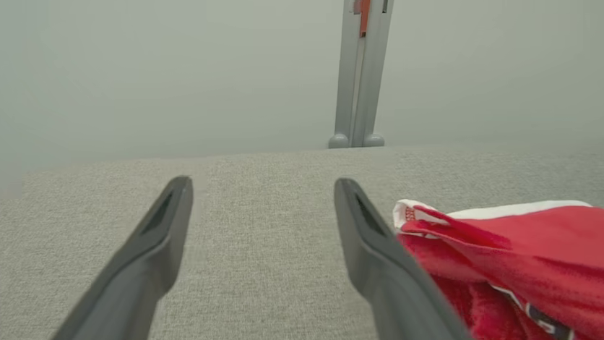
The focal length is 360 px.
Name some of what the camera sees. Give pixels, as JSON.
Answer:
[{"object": "garment", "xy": [571, 268]}]

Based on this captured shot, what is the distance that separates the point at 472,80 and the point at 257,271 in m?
0.616

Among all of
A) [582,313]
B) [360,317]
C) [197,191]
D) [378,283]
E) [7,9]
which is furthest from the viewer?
[7,9]

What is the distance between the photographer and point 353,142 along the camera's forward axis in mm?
736

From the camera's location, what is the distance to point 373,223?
9.3 cm

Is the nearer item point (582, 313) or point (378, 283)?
point (378, 283)

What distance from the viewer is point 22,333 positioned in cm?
18.8

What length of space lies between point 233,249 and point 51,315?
4.89 inches

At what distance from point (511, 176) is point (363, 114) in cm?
37.6

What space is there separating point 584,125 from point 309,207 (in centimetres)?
75.2

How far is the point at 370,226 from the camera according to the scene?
93 millimetres

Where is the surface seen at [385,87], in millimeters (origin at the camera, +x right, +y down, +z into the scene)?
(153, -153, 677)

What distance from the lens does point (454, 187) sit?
33.4 centimetres

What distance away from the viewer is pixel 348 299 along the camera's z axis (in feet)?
0.727

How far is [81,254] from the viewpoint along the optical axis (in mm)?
244

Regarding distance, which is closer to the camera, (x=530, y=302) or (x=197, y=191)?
(x=530, y=302)

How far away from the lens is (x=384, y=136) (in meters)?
0.733

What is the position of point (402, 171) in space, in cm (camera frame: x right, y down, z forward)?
(9.8, 0.1, 36.0)
